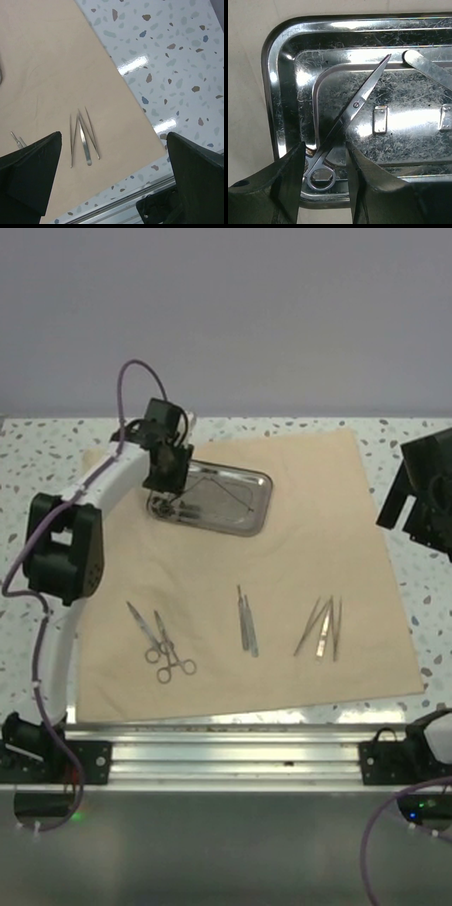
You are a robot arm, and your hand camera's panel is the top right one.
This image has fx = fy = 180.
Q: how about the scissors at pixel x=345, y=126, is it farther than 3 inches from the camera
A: Yes.
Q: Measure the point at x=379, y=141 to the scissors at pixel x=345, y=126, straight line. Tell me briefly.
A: 1.4 inches or so.
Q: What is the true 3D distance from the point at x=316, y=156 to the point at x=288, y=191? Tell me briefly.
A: Approximately 3.2 inches.
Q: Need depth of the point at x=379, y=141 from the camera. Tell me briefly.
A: 6.5 inches or so.
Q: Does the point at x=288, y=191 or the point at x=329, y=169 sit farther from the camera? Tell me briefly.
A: Probably the point at x=329, y=169.
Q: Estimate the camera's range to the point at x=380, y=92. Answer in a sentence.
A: I'd say 6.0 inches.
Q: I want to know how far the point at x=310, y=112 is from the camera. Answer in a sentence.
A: I'd say 6.1 inches.
